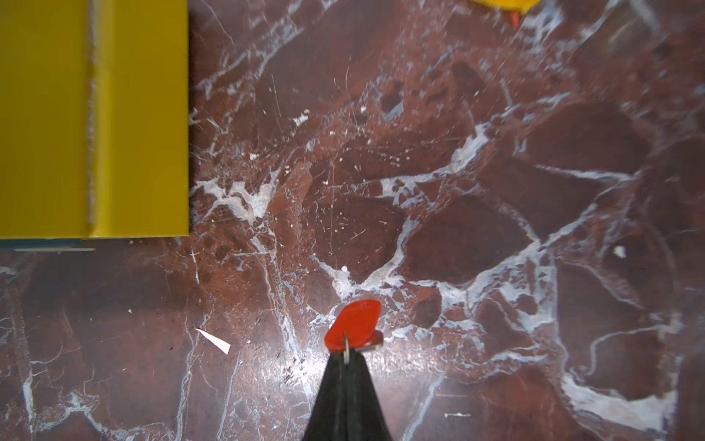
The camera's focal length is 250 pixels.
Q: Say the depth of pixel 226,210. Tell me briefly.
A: From the lens, pixel 226,210 is about 21 cm away.
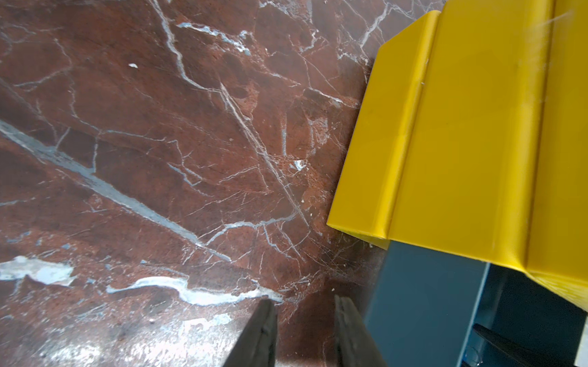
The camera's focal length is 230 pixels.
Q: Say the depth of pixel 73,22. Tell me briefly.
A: From the lens, pixel 73,22 is about 15 cm away.
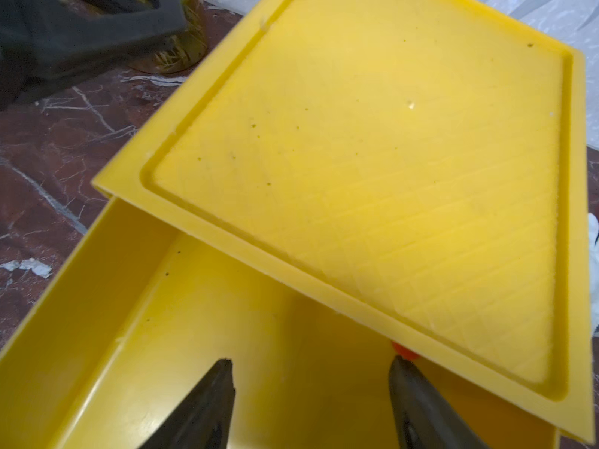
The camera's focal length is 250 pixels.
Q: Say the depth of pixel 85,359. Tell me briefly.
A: From the lens, pixel 85,359 is about 12 cm away.
